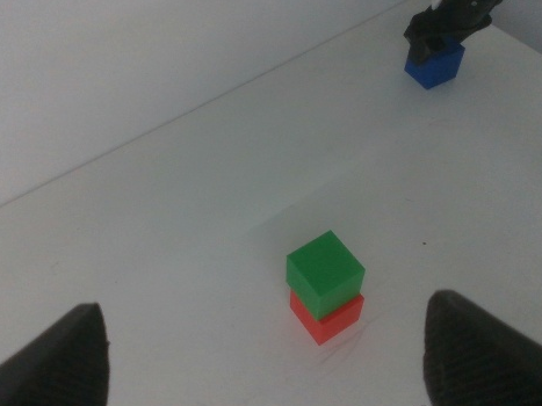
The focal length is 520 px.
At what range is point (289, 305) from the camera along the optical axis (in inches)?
21.89

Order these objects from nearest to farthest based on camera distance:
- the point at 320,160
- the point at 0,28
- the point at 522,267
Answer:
the point at 0,28, the point at 522,267, the point at 320,160

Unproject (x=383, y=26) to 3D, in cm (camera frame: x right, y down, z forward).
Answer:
(17.7, -27.9, 83.7)

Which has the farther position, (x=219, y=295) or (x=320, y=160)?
(x=320, y=160)

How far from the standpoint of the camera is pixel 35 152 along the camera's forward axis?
625mm

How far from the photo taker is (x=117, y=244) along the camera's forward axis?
61.9 centimetres

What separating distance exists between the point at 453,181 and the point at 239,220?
10.31 inches

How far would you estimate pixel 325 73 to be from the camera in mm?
780

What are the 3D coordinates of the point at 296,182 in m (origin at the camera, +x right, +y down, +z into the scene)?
(0.032, -0.025, 0.659)

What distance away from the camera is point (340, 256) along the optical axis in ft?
1.50

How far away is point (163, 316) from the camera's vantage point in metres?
0.56

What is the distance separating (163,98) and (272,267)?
0.27m

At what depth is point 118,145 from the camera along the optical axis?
708 millimetres

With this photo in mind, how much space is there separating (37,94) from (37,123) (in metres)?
0.04

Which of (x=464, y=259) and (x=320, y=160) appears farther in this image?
(x=320, y=160)

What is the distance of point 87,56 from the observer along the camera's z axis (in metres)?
0.58

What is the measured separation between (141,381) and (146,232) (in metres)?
0.18

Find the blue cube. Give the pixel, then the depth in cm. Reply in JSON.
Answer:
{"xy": [434, 66], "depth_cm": 71.3}
